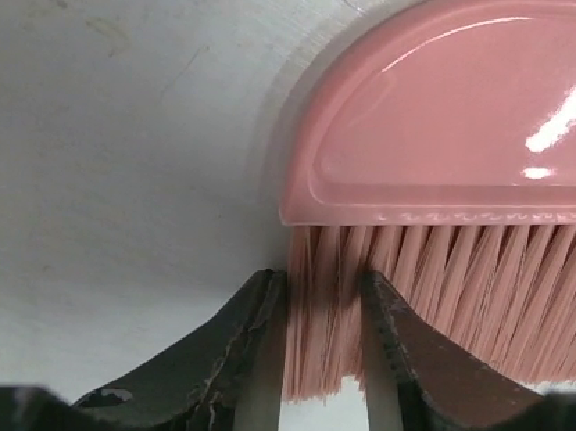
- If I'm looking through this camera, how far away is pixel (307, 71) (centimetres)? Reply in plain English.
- The picture puts pixel (307, 71) at a depth of 12.4 centimetres.
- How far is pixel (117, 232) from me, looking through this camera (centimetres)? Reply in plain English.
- The estimated depth of pixel (117, 232) from the camera is 14.1 centimetres.
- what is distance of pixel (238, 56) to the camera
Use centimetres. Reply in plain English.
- The distance between the lens and pixel (238, 56) is 12.0 centimetres.
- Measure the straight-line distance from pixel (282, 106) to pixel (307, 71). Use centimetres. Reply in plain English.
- The vector from pixel (282, 106) to pixel (307, 71) has a length of 0.9 centimetres.
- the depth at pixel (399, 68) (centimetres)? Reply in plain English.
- The scene depth at pixel (399, 68) is 12.2 centimetres.
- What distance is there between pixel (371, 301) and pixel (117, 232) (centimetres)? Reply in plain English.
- A straight line from pixel (371, 301) to pixel (117, 232) would be 6.1 centimetres long.
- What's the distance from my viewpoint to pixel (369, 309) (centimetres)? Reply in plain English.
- Pixel (369, 309) is at a depth of 12.1 centimetres.
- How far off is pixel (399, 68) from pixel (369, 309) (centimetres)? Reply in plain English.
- The distance of pixel (369, 309) from pixel (399, 68) is about 4.9 centimetres.
